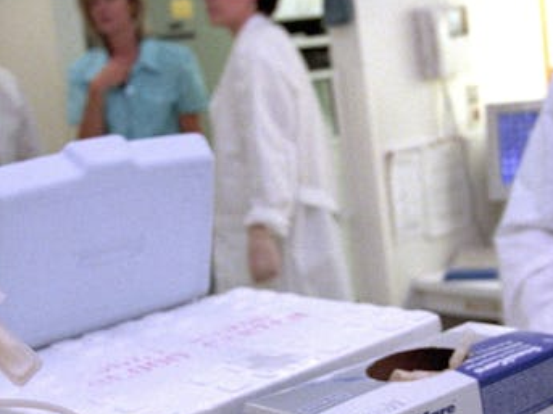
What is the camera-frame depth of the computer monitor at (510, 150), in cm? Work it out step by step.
Edges: (500, 103), (503, 201)
Real span parallel to the image plane: about 30.6 cm
Apparent span = sqrt((503 - 500)^2 + (201 - 103)^2) = 98 px
Focal length: about 1010 px
Depth = focal length * real span / apparent span = 1010 * 30.6 / 98 = 315.4 cm
